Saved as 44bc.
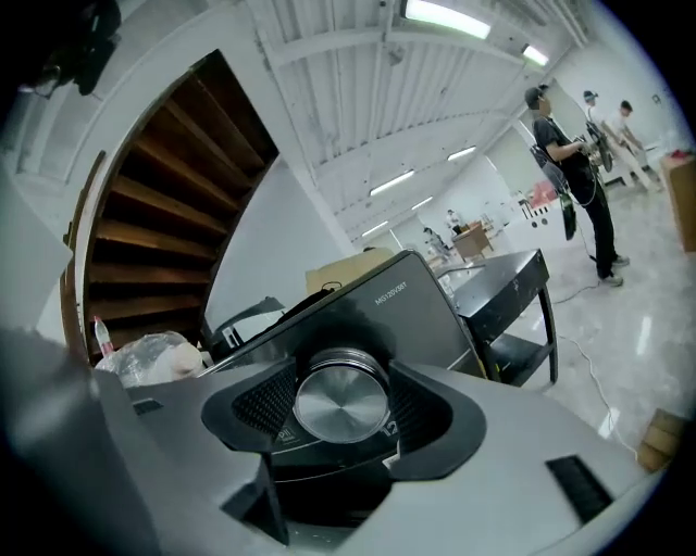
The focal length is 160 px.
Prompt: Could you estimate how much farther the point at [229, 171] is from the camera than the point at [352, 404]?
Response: 101.8 cm

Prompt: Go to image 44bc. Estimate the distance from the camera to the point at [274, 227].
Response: 154.5 cm

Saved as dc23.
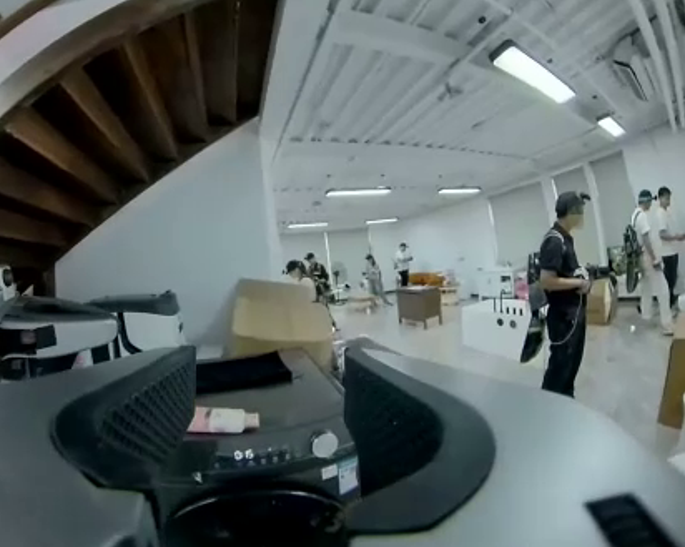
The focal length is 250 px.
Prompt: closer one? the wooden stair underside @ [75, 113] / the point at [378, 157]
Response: the wooden stair underside @ [75, 113]

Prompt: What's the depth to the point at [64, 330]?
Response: 12.5 cm

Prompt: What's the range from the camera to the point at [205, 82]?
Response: 105.9 cm

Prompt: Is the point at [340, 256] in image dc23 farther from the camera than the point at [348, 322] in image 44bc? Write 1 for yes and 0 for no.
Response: 1

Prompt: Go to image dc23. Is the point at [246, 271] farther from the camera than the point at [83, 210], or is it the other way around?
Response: the point at [246, 271]

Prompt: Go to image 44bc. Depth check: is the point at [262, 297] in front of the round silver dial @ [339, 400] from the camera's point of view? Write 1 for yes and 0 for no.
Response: 0

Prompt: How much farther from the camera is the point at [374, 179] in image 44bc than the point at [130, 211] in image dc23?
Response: 191.6 cm

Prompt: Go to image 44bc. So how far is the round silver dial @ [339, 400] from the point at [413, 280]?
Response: 8.8 cm

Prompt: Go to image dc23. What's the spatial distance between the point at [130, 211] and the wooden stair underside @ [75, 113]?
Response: 101.1 cm

